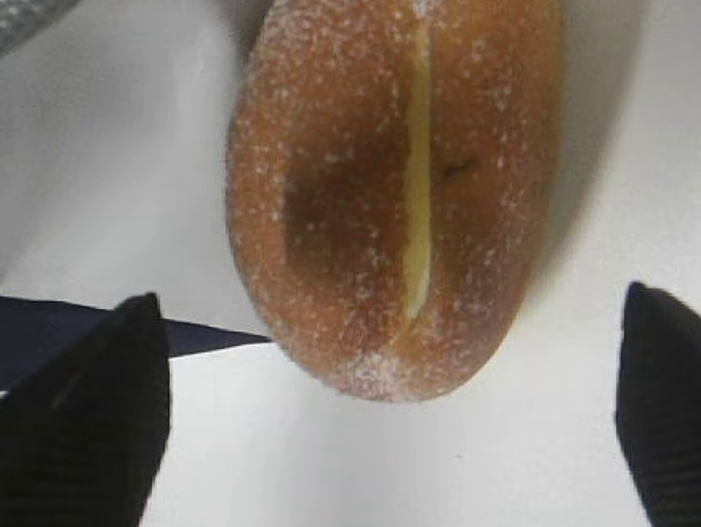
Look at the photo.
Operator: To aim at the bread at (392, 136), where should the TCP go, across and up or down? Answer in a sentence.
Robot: Aligning the claw with the bread at (392, 136) in the end effector's frame takes 0.1 centimetres to the right and 2.2 centimetres up.
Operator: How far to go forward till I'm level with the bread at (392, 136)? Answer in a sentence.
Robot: For the fingertips to be even with the bread at (392, 136), the arm must advance 3.1 centimetres.
